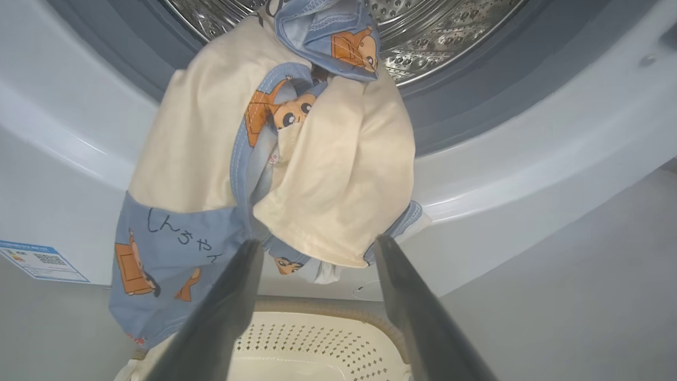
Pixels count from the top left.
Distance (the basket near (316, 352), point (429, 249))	0.20 m.
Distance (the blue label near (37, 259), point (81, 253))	0.06 m.
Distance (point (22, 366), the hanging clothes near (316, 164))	0.45 m.
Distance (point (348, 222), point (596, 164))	0.20 m.
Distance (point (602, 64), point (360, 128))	0.16 m.
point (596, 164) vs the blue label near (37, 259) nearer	Point (596, 164).
